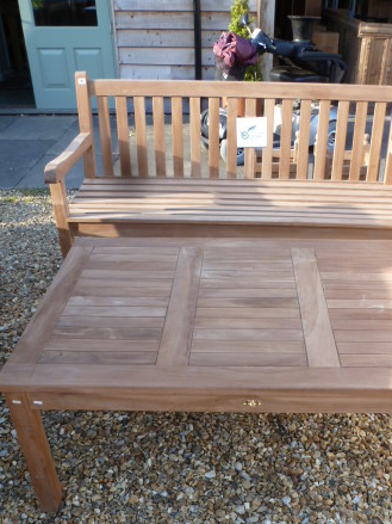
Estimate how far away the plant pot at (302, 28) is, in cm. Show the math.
Edges: (288, 18), (320, 18)
Real size ≈ 35.0 cm
Size in pixels = 320 − 288 = 32 px
Focal length ≈ 550 px
Distance from the camera = focal length × real size ÷ size in pixels = 550 × 35.0 ÷ 32 = 601.6 cm
